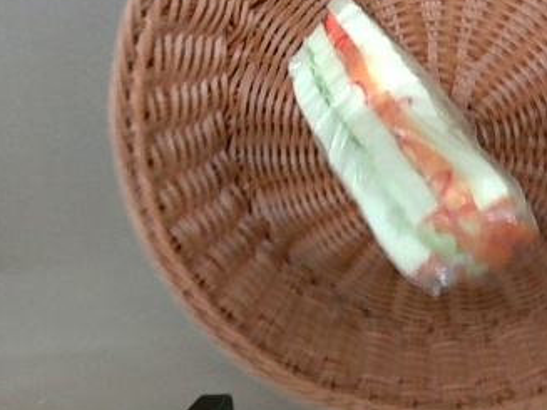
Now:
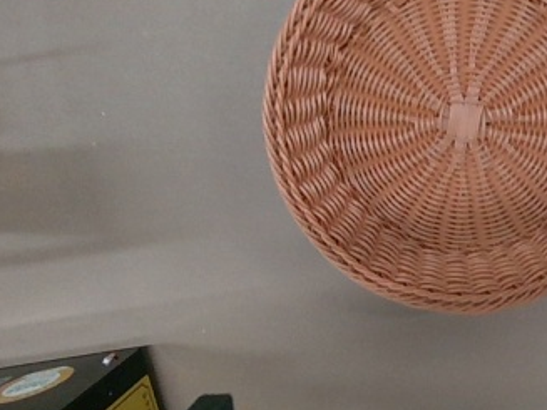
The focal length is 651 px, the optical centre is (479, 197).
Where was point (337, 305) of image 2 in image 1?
[238, 380]
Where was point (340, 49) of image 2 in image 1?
[252, 7]
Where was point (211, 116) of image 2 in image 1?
[47, 93]
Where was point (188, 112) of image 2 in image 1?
[8, 85]
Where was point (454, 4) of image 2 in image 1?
out of view
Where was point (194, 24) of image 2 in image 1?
out of view
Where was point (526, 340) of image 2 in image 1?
out of view
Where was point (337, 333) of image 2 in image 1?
out of view
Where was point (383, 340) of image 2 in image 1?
out of view
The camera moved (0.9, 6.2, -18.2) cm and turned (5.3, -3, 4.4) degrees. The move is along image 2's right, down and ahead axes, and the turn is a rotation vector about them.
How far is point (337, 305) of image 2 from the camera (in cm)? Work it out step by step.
In image 1: (238, 380)
Lens distortion: small
With the camera's turn undone = (238, 380) rotated by (-5.3, 3, -4.4) degrees = (286, 460)
Disparity in y = 460 - 305 = 155 px
Pixels from centre = 460 - 197 = 263 px
Depth = (focal length * move down - pixels from centre * move ahead) / disparity = (651 * 6.2 - 263 * (-18.2)) / 155 = (4036.2 - (-4786.6)) / 155 = 8822.8 / 155 = 56.9 cm
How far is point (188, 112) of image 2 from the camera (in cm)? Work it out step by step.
In image 1: (8, 85)
Lens distortion: small
With the camera's turn undone = (8, 85) rotated by (-5.3, 3, -4.4) degrees = (57, 182)
Disparity in x = 57 - 188 = -131 px
Pixels from centre = 57 - 479 = -422 px
Depth = (focal length * move right - pixels from centre * move ahead) / disparity = (651 * 0.9 - (-422) * (-18.2)) / (-131) = (585.9 - 7680.4) / (-131) = -7094.5 / (-131) = 54.2 cm
